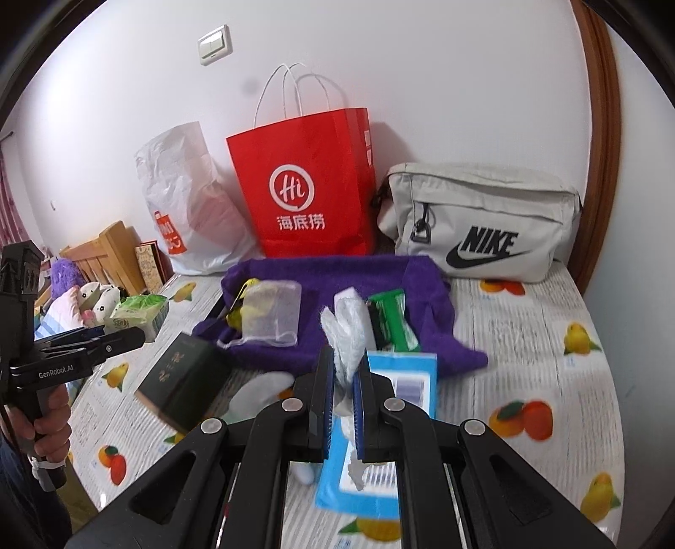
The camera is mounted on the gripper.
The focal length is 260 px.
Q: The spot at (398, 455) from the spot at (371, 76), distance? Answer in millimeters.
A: About 525 mm, straight-line.
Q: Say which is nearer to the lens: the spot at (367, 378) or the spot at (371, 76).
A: The spot at (367, 378) is nearer.
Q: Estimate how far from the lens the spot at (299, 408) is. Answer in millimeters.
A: It's about 72 mm away.
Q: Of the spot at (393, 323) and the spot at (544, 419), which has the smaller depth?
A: Closer: the spot at (544, 419)
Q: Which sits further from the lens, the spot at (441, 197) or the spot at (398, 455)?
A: The spot at (441, 197) is more distant.
